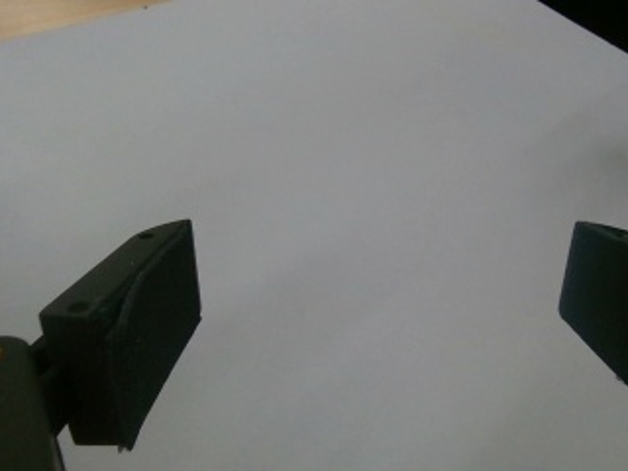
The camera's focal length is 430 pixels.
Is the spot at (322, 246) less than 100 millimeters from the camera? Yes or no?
no
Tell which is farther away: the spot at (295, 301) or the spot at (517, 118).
the spot at (517, 118)
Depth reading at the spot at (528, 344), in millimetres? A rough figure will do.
226 millimeters
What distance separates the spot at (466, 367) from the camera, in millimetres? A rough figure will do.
214 millimeters
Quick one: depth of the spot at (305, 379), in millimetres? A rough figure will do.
200 millimeters
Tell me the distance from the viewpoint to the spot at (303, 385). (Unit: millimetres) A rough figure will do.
198 millimeters
